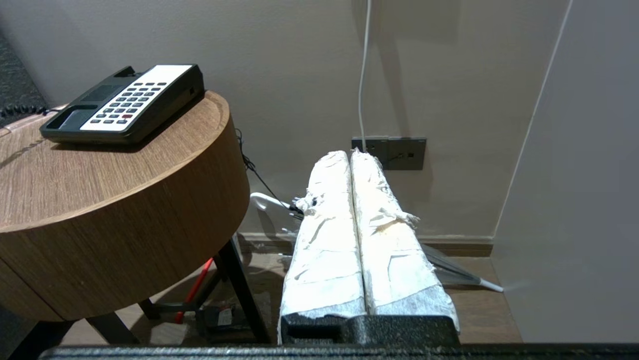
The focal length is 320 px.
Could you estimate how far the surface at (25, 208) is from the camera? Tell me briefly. 356 millimetres.
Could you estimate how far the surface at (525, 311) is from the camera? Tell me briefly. 737 millimetres.
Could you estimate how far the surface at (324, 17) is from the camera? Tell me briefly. 625 millimetres.
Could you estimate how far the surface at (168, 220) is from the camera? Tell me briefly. 393 millimetres.
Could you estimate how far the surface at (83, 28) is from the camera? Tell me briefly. 685 millimetres.
